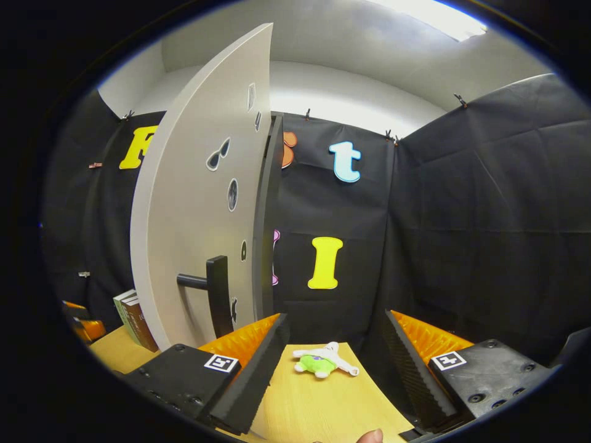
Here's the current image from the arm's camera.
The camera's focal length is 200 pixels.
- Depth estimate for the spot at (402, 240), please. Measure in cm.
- approximately 44.9 centimetres
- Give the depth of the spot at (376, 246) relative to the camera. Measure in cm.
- approximately 51.1 centimetres
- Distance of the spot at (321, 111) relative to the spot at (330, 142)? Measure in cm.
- approximately 18.2 centimetres
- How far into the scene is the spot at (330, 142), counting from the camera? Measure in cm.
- approximately 51.3 centimetres
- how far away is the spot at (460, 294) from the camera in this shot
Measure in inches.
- approximately 9.4 inches
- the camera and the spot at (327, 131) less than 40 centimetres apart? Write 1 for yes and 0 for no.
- 0
